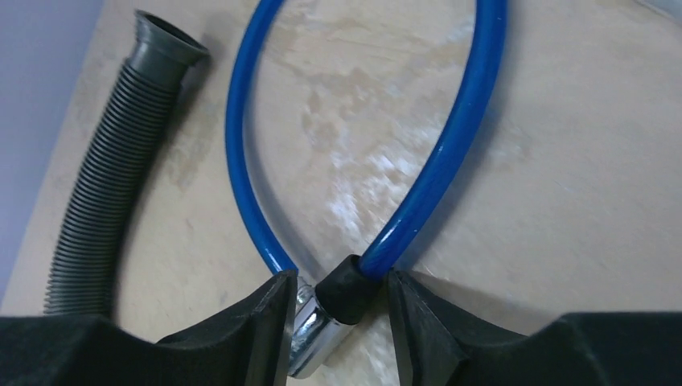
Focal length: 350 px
Camera distance of the point at (279, 86) in millimetres? Leave out the unit.

228

From where this photo was taken, how far away is the point at (506, 49) in millimetres? Leave out the unit.

144

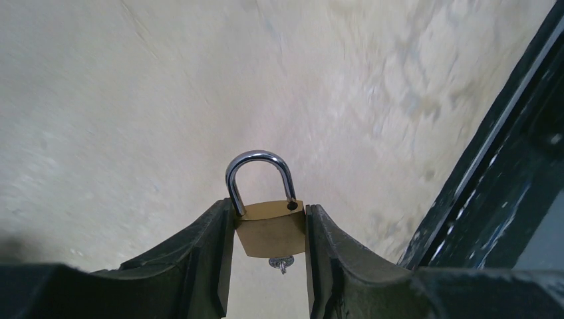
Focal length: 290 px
Camera distance of the point at (49, 92) in millimetres? Leave out the unit.

189

From where this photo was taken, how far away is the point at (248, 72) in millimetres? Leave out the unit.

225

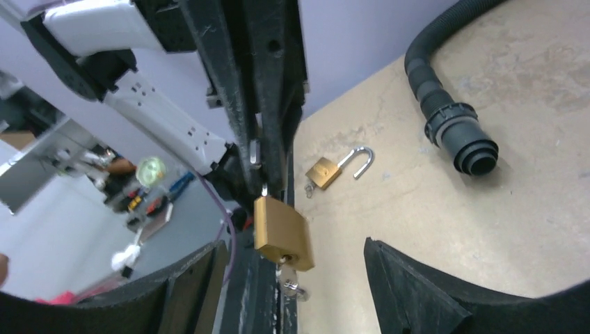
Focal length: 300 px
Camera distance of the point at (332, 49) in millimetres? Leave out the unit.

712

From where this photo was taken, how far away is the point at (250, 137) in millimetres? Leave out the unit.

174

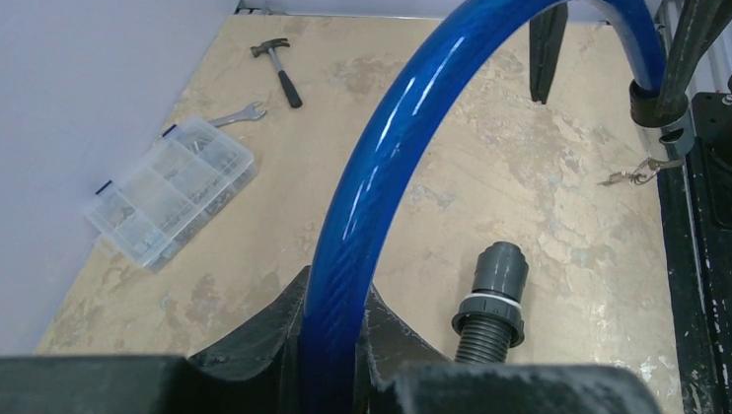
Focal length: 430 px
Camera distance of the point at (498, 6) in millimetres? Leave out the unit.

90

From where this photo was taken, how far away is the point at (175, 299) in millimetres? Leave out the unit.

516

